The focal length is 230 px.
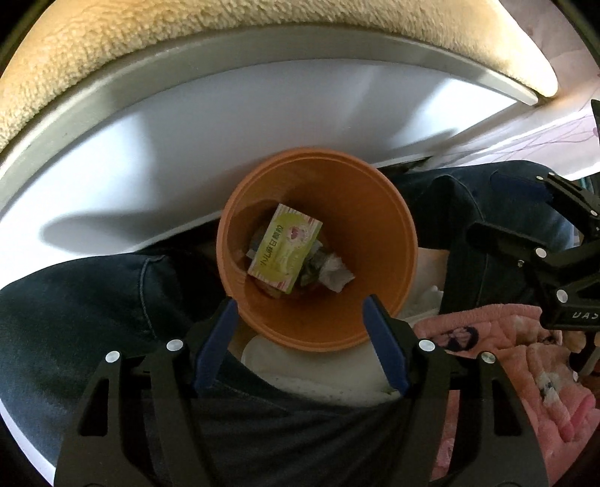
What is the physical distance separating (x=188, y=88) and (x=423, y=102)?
0.757ft

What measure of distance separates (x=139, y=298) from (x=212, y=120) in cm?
14.0

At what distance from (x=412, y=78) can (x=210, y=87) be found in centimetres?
15.8

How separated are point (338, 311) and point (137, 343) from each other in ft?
0.931

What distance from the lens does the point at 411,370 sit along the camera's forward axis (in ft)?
0.211

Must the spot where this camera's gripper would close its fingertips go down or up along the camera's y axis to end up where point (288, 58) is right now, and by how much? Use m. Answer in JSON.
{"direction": "up", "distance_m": 0.124}

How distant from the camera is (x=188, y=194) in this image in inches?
9.95

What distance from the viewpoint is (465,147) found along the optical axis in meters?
0.390

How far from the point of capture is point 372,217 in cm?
33.3

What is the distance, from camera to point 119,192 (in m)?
0.159

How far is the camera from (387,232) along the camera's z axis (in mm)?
315

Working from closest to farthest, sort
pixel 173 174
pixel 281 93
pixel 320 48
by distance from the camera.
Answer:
pixel 320 48
pixel 281 93
pixel 173 174

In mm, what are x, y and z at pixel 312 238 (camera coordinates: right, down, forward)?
(18, -9, 391)

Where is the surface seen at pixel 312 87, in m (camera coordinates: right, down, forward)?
(0.007, -0.108, 0.132)

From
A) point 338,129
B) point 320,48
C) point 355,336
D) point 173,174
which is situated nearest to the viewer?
point 320,48

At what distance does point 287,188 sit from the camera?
354 millimetres

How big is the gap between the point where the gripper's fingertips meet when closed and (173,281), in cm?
15.1

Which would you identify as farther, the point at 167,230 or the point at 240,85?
the point at 167,230

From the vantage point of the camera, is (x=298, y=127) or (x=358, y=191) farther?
(x=358, y=191)

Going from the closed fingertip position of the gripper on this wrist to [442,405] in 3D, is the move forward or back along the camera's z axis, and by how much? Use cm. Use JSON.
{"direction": "back", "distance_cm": 8.8}

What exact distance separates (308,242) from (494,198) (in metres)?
0.308

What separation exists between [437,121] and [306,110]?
0.241 metres

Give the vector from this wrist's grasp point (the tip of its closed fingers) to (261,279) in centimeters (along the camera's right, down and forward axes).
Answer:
(-7.1, 2.9, 27.6)

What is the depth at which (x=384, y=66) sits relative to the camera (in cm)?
11.8

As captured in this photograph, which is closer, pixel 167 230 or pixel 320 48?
pixel 320 48

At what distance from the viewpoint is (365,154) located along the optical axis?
36.2cm

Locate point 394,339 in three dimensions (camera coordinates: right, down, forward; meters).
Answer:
(0.035, 0.036, 0.077)
